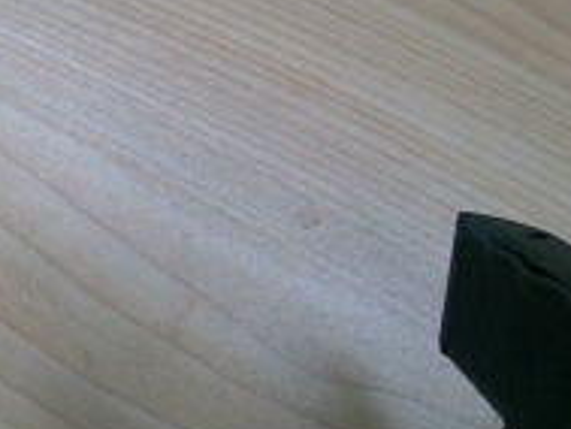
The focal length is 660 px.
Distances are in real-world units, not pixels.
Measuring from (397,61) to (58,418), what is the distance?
0.355 ft

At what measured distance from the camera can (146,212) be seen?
0.133m

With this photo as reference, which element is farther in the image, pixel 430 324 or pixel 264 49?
pixel 264 49

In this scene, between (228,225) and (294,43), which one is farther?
(294,43)

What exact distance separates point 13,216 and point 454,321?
0.279 ft

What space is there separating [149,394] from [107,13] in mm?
91

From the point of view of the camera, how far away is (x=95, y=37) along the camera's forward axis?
15.0 cm

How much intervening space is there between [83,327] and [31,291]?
13mm

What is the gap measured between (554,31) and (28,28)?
12.5 cm

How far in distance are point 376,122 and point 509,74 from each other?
0.035 m

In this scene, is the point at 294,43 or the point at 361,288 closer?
the point at 361,288

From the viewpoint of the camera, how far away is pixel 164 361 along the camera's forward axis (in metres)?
0.121

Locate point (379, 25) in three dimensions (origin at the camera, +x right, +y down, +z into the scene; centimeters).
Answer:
(2.1, -4.5, 16.4)

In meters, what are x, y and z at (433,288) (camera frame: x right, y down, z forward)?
(0.028, 0.014, 0.137)

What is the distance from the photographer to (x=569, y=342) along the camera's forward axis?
80 millimetres

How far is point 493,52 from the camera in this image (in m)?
0.165

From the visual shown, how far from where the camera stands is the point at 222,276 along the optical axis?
0.427 feet

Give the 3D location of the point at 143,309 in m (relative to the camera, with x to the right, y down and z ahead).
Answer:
(-0.027, 0.018, 0.125)

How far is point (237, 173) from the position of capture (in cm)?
14.0

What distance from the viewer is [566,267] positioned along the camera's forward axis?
3.34 inches

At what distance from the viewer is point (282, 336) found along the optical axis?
12.7 centimetres
